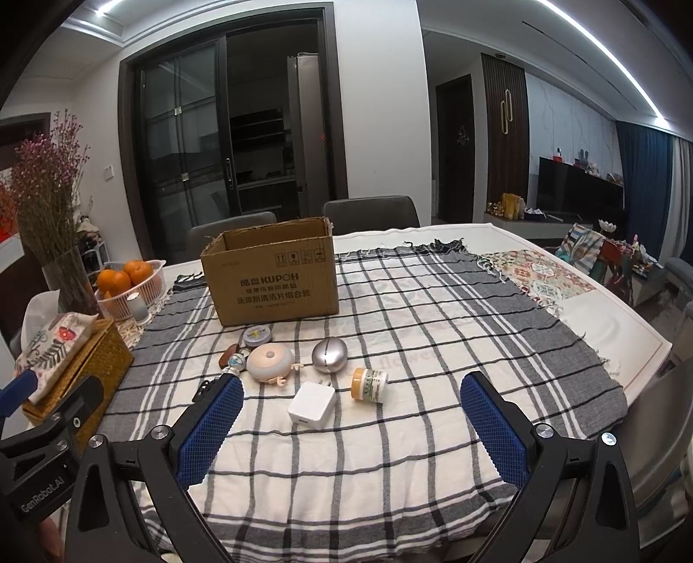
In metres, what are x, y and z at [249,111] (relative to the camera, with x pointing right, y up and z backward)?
(-1.376, 2.551, -2.788)

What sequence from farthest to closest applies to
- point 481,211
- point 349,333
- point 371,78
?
point 481,211, point 371,78, point 349,333

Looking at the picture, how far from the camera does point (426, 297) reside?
0.523m

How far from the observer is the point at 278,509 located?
0.197 meters

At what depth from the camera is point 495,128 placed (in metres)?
2.146

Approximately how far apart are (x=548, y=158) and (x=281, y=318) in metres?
3.708

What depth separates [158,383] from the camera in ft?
1.135

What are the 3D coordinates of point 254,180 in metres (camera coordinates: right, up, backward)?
(-1.377, 1.696, -3.397)

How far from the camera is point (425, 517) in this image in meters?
0.183

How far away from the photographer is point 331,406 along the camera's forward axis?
0.304 meters

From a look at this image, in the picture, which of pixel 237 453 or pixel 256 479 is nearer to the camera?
pixel 256 479

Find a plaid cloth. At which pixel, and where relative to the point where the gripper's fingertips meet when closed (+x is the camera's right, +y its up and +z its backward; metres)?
(390, 441), offset (0.043, -0.124, -0.138)

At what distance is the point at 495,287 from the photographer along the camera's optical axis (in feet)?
1.759

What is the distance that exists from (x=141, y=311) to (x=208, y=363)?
294mm

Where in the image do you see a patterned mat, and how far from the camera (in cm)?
[537,276], 57.5 cm

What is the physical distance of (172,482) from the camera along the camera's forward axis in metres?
0.043

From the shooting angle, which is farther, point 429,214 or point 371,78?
point 429,214

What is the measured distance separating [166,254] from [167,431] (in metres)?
2.150

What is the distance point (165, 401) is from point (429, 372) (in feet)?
1.314
